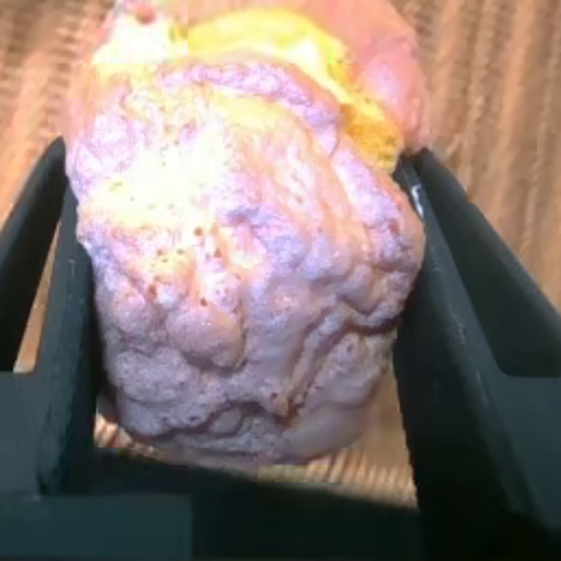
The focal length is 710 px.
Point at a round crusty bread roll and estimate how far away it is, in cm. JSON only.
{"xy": [254, 282], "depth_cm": 8.4}
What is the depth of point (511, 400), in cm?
7.4
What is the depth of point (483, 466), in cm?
7.2
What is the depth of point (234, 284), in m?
0.08
